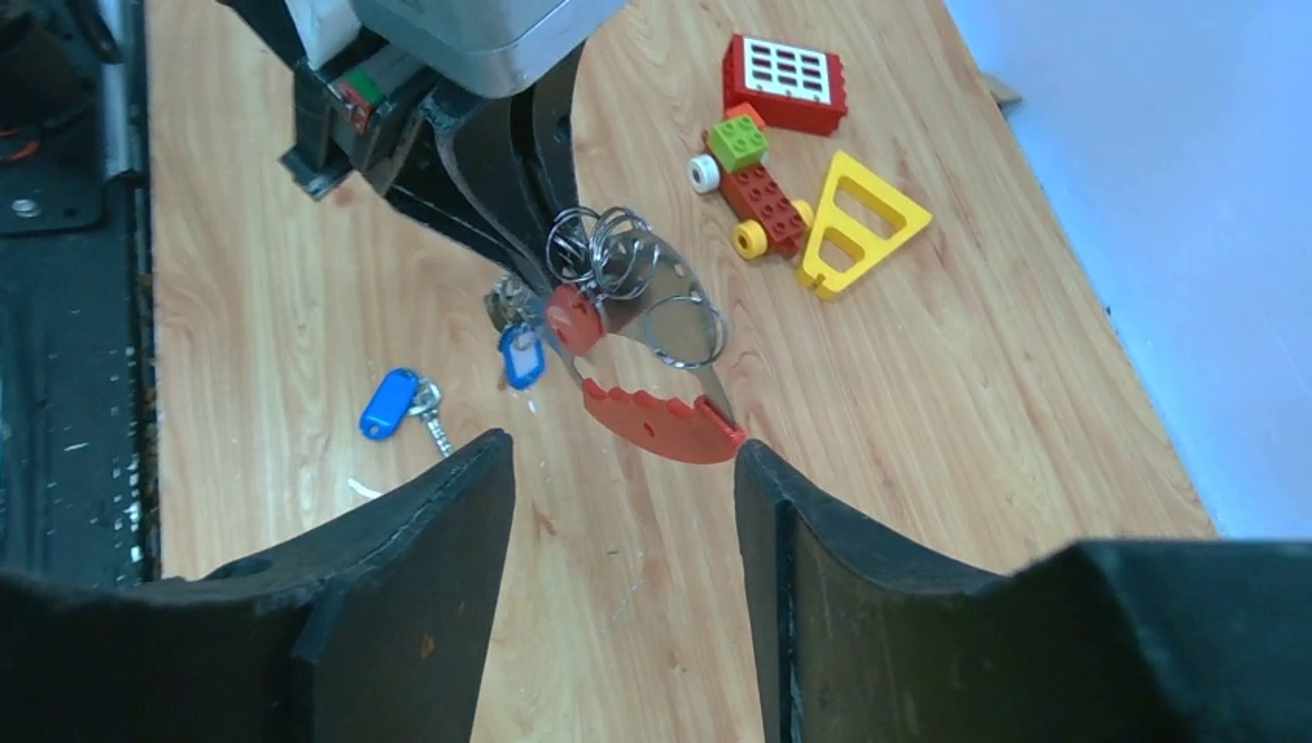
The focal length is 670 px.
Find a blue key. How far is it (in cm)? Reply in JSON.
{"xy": [398, 387], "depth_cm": 40.8}
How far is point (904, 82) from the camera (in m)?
0.619
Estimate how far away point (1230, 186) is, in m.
0.481
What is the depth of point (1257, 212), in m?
0.469
